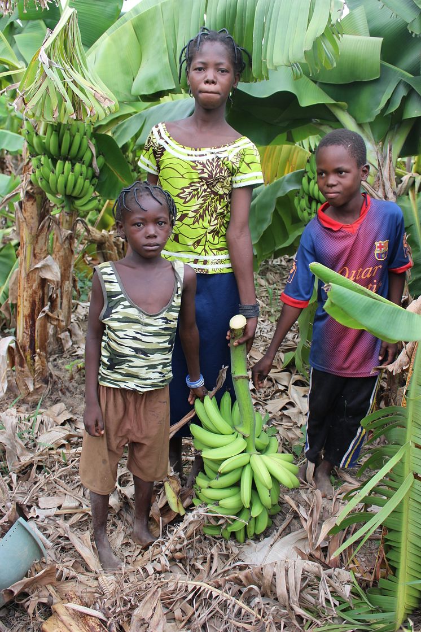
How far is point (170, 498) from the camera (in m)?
2.22
